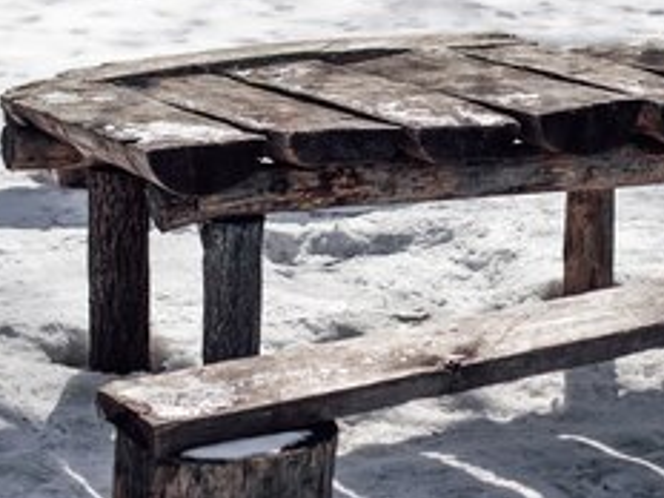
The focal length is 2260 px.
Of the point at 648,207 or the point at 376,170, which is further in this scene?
the point at 648,207

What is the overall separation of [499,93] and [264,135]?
2.30ft

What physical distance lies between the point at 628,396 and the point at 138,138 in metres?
1.67

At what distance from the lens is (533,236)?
6.72 meters

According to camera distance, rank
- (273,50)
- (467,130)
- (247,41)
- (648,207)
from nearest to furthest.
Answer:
(467,130) < (273,50) < (648,207) < (247,41)

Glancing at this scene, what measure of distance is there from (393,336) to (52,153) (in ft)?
4.33

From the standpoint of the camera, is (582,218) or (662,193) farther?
(662,193)

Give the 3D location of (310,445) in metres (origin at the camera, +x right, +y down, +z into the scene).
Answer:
(-0.04, 0.36, 4.21)

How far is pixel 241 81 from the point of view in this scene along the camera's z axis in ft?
17.8

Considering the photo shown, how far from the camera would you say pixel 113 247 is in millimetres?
5650

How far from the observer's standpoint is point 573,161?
5.13m

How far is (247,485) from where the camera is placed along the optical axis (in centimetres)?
416

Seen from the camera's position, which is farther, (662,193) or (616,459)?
(662,193)

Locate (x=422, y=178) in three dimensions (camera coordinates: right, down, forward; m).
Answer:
(0.20, -0.15, 4.92)

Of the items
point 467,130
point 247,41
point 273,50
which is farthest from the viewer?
point 247,41

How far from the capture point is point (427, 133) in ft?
15.6

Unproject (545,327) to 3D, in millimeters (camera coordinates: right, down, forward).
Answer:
(436, 162, 4621)

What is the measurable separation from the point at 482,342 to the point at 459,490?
1.95ft

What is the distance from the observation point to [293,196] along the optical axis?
4774 mm

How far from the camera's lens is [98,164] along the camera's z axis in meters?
5.53

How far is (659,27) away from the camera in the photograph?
29.8 feet

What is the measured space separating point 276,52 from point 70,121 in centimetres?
94

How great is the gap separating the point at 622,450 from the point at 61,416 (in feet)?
4.31
